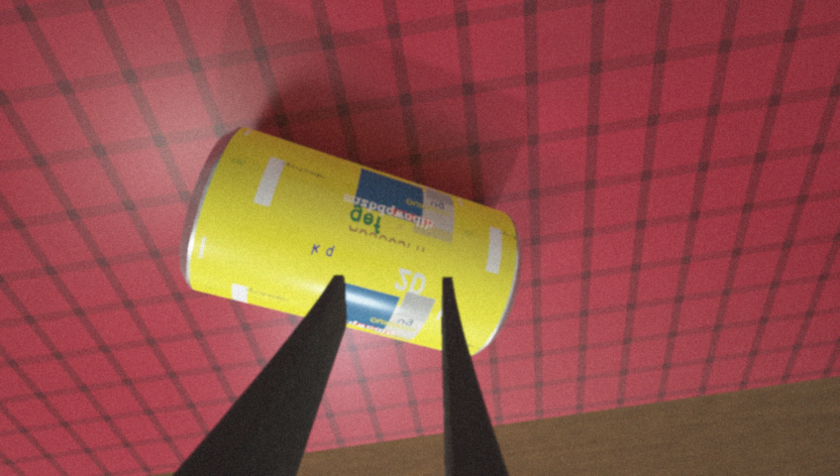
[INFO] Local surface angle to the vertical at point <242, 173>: 35°
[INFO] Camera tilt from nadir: 31°
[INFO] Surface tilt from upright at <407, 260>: 57°
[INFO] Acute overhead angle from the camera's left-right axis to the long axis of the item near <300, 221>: 21°
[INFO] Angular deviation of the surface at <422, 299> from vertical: 80°
